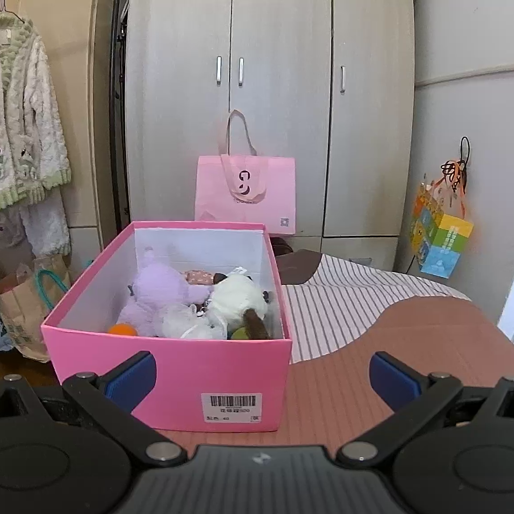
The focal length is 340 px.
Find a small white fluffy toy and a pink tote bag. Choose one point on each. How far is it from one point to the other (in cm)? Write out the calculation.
Small white fluffy toy: pixel (237, 293), depth ~ 38.2 cm
Pink tote bag: pixel (237, 189), depth ~ 102.0 cm
Offset across the image ~ 29.6 cm
Depth offset = 102.0 - 38.2 = 63.8 cm
Distance = sqrt(offset across the image**2 + depth offset**2) = sqrt(29.6**2 + 63.8**2) = 70.3 cm
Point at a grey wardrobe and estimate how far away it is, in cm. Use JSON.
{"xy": [319, 77], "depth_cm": 98.9}
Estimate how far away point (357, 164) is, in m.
1.145
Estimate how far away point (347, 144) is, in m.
1.108
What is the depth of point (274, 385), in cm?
25.5
